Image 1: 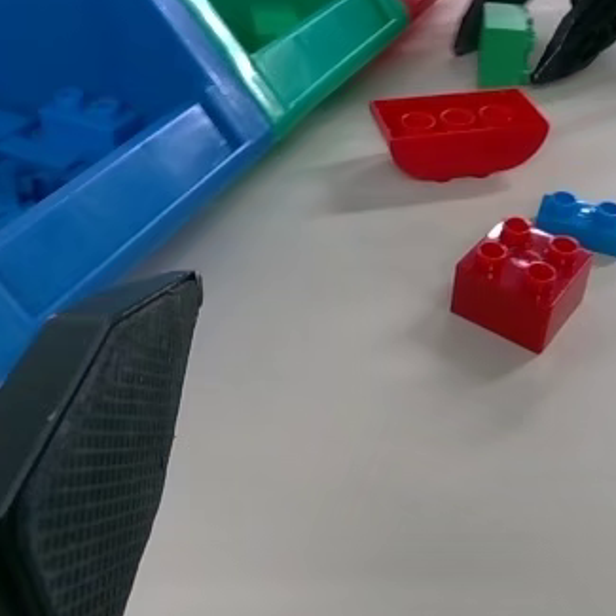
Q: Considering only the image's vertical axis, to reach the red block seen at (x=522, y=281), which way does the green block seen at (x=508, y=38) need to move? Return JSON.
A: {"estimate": "down"}
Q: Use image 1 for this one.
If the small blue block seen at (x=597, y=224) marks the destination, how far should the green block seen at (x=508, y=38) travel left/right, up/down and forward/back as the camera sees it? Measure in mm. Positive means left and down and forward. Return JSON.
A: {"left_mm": -17, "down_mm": 89, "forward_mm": -91}
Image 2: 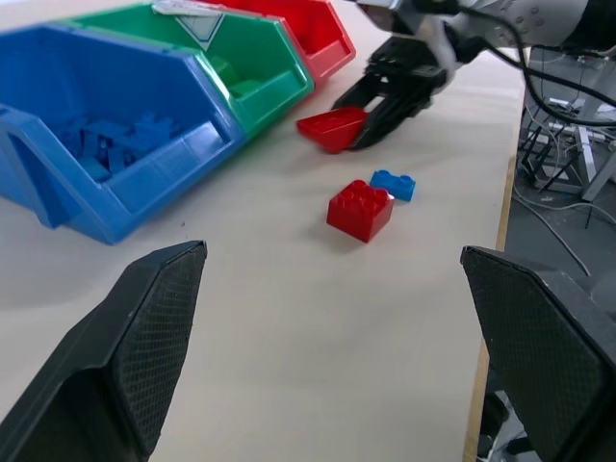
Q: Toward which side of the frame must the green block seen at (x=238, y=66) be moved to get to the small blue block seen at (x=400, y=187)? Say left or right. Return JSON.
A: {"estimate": "right"}
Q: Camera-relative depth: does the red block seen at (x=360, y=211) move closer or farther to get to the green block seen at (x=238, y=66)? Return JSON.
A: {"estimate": "farther"}
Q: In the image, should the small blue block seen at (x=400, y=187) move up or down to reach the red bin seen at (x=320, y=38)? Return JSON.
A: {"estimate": "up"}
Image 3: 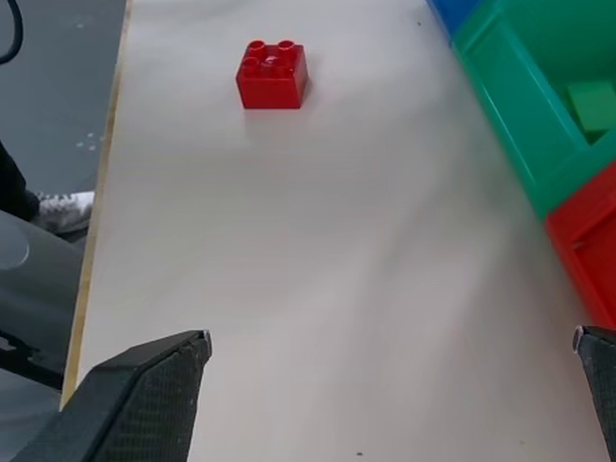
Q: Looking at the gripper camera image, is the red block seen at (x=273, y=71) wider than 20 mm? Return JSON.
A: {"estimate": true}
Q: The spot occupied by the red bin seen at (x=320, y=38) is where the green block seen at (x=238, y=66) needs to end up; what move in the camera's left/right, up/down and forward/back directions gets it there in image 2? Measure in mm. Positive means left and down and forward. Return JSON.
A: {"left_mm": -84, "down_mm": -61, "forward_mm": 62}
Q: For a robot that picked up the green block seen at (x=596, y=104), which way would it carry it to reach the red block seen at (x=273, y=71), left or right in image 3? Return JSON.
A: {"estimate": "left"}
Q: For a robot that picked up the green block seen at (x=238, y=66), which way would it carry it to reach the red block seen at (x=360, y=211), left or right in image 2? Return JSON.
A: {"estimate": "right"}
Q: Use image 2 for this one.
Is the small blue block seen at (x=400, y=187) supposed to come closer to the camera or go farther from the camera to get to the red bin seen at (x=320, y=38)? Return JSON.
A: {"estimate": "farther"}
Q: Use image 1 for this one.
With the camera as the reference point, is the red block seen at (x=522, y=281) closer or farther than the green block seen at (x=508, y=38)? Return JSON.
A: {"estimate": "closer"}
